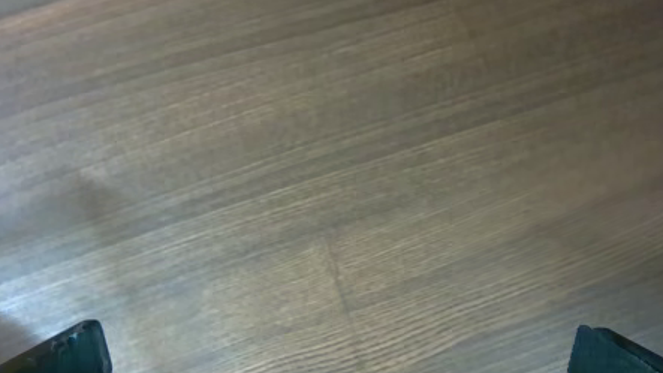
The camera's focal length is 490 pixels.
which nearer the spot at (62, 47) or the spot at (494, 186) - the spot at (494, 186)
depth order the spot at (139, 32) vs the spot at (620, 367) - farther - the spot at (139, 32)
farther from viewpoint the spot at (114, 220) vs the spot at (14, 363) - the spot at (114, 220)
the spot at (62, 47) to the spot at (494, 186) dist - 37.2 cm
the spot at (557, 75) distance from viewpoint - 37.6 cm
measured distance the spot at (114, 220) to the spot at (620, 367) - 35.2 cm
